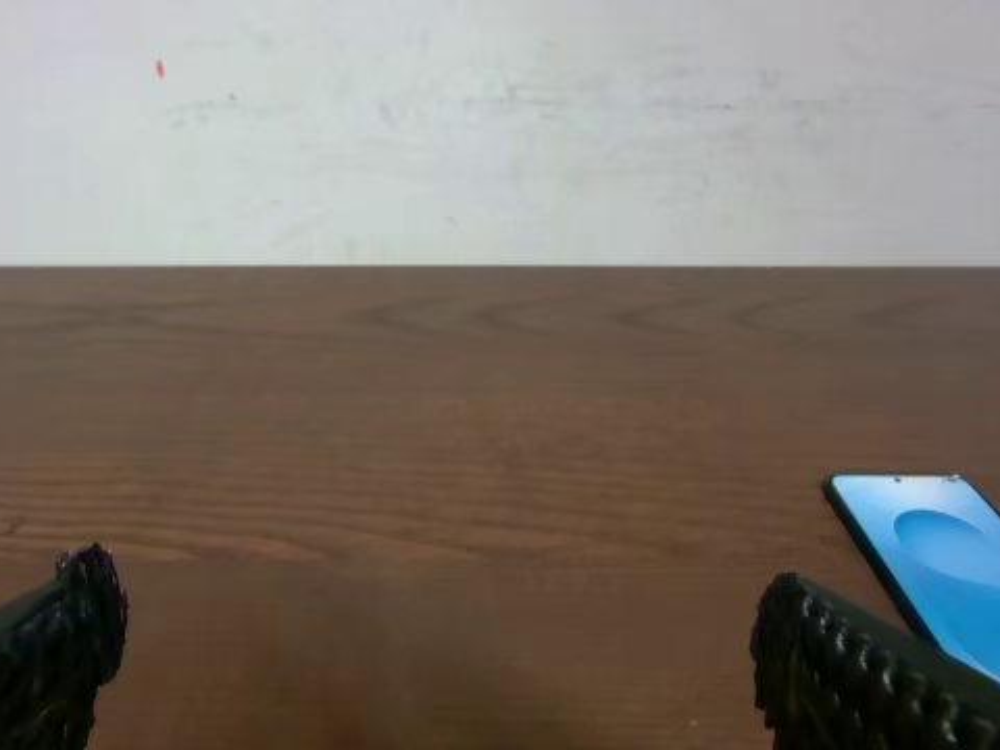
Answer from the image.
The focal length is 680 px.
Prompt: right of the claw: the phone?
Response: yep

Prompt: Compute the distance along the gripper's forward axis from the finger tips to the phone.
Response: about 147 mm

